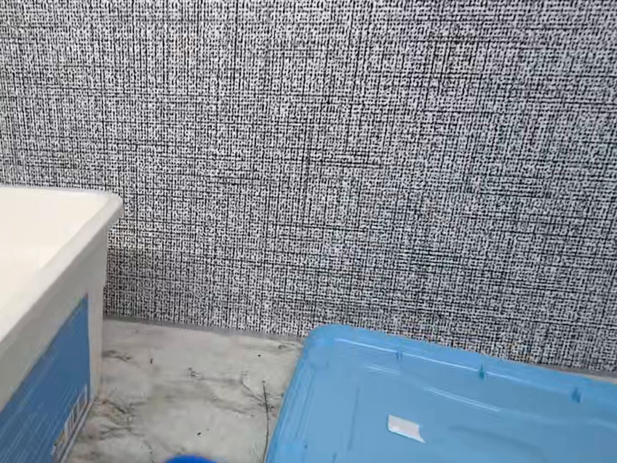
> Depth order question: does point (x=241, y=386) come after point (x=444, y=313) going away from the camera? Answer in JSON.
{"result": false}
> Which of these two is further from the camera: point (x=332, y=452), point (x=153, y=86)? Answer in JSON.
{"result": "point (x=153, y=86)"}
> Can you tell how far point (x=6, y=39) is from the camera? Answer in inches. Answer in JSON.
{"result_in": 18.9}
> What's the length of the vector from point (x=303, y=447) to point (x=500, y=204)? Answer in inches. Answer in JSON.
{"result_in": 12.5}
